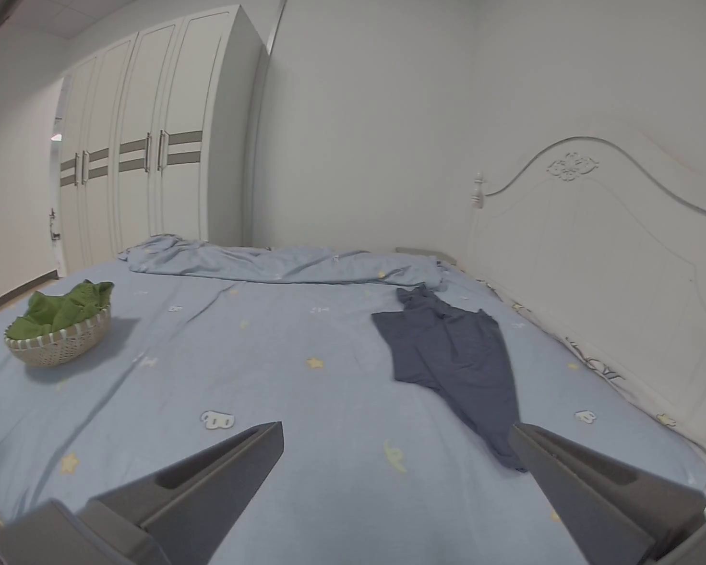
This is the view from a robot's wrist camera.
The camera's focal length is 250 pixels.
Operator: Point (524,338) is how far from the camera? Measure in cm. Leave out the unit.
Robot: 58.8
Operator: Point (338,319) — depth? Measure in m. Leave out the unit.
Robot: 0.635
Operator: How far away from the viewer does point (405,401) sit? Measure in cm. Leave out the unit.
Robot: 35.9
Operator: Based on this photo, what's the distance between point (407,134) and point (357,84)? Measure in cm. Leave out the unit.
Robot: 53.2
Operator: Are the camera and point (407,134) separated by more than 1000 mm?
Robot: Yes.
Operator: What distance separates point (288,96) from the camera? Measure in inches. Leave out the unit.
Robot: 63.5
